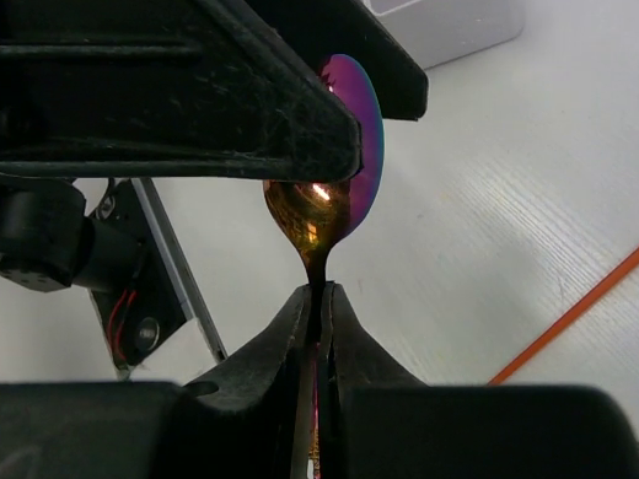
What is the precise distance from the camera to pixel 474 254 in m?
0.314

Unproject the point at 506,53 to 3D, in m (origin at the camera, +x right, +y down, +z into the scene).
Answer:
(0.136, -0.135, 0.344)

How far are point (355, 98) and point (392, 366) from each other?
0.246 feet

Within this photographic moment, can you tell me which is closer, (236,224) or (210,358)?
(210,358)

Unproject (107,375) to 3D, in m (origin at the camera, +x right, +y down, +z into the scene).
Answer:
(-0.201, 0.129, 0.467)

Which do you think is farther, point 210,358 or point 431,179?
point 210,358

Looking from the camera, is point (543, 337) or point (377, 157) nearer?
point (377, 157)

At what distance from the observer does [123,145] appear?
10.4cm

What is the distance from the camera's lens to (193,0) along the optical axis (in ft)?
0.280

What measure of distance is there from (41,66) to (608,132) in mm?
306

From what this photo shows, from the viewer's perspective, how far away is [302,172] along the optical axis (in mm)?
94

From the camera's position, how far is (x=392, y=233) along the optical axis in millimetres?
350

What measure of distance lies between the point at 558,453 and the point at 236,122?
0.079 meters

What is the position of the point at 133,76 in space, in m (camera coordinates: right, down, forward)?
(-0.037, -0.032, 0.097)

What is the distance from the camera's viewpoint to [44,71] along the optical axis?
10.2 cm

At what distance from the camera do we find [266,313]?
15.30 inches

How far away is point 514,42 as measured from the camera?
0.343 meters

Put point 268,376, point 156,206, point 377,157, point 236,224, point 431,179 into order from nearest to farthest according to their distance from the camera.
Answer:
point 268,376, point 377,157, point 431,179, point 236,224, point 156,206

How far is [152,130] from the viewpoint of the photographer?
101 mm

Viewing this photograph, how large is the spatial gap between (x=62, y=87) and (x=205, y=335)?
33.7 centimetres

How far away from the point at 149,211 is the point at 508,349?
0.362 m

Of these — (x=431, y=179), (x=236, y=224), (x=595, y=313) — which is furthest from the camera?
(x=236, y=224)

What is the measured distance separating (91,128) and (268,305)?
0.294 metres
